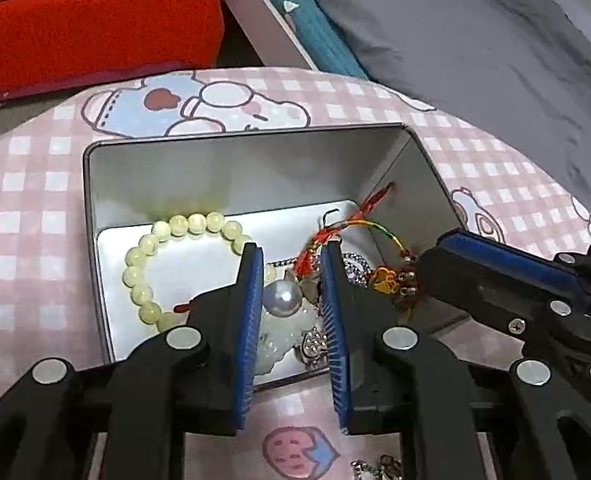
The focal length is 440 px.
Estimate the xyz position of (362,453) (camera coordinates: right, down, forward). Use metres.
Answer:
(0.029, 0.098, 0.181)

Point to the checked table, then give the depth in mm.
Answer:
(5, 233), 176 mm

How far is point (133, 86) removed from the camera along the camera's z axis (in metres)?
0.242

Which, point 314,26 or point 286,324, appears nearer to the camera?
point 286,324

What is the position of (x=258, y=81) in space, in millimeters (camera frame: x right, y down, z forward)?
(-24, -101, 269)

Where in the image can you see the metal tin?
[118, 205]

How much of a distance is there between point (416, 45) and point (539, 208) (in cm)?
56.5

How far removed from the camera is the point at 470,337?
22.5 centimetres

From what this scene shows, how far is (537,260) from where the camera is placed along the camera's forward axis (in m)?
0.132

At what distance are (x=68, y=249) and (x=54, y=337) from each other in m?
0.043

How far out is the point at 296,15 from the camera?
0.818 m

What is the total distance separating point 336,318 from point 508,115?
2.523 feet

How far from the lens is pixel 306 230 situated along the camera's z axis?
0.227m

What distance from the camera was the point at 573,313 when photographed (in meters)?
0.106

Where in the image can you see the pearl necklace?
(286, 297)

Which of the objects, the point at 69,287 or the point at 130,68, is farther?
the point at 130,68

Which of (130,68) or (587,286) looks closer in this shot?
(587,286)

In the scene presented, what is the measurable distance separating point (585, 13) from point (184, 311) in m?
1.699

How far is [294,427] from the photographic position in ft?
0.589

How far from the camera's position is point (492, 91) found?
739 millimetres
